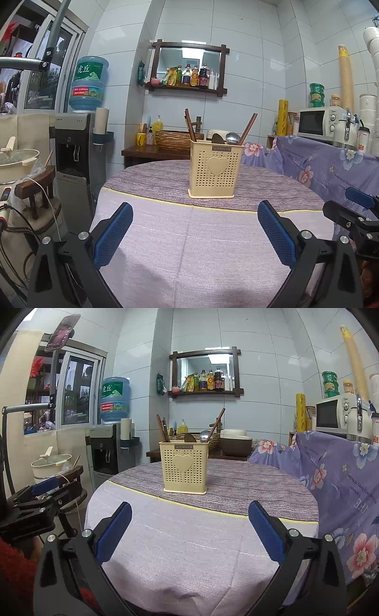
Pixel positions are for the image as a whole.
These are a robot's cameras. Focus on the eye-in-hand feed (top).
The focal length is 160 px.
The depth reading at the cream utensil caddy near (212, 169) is 408 mm.
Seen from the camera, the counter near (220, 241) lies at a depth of 244 mm.
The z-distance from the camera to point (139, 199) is 380 mm.
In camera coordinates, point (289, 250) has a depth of 57 mm.
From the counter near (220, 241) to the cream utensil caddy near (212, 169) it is 201 mm.
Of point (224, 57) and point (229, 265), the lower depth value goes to point (229, 265).
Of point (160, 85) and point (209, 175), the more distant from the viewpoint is point (160, 85).
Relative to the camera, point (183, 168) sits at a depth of 697 mm.
